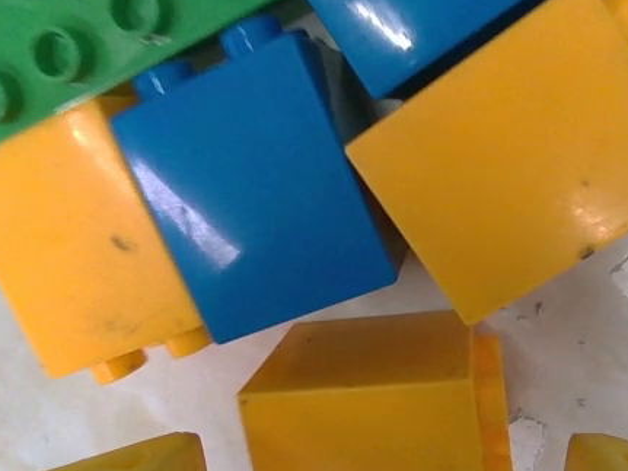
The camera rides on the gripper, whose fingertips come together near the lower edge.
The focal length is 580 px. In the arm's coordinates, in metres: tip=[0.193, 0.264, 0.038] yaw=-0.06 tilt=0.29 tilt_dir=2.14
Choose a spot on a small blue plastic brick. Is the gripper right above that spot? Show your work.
Small blue plastic brick: pixel (258, 190)
Where the gripper would land: (385, 462)
Offset right in the picture ≈ -0.018 m
Offset up in the picture ≈ 0.045 m
Picture right, in the arm's axes = (cos(yaw), sin(yaw)) = (cos(-0.06), sin(-0.06)) = (0.998, -0.060)
Picture up, in the arm's axes = (-sin(yaw), cos(yaw)) = (0.060, 0.998)
Move = offset right × picture right + offset up × picture up = -0.018 × (0.998, -0.060) + 0.045 × (0.060, 0.998) = (-0.015, 0.046) m
New position = tip + move = (0.193, 0.264) + (-0.015, 0.046) = (0.178, 0.310) m
Distance to move = √((-0.015)² + 0.046²) = 0.048 m
Lined up (within 0.02 m)? 0.048 ≥ 0.02, so no
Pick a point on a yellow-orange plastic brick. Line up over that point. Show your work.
Yellow-orange plastic brick: pixel (528, 152)
Where the gripper would land: (385, 462)
Offset right in the picture ≈ 0.020 m
Offset up in the picture ≈ 0.050 m
Picture right, in the arm's axes = (cos(yaw), sin(yaw)) = (cos(-0.06), sin(-0.06)) = (0.998, -0.060)
Picture up, in the arm's axes = (-sin(yaw), cos(yaw)) = (0.060, 0.998)
Move = offset right × picture right + offset up × picture up = 0.020 × (0.998, -0.060) + 0.050 × (0.060, 0.998) = (0.023, 0.049) m
New position = tip + move = (0.193, 0.264) + (0.023, 0.049) = (0.216, 0.313) m
Distance to move = √(0.023² + 0.049²) = 0.054 m
Lined up before the move (within 0.02 m)? 0.054 ≥ 0.02, so no
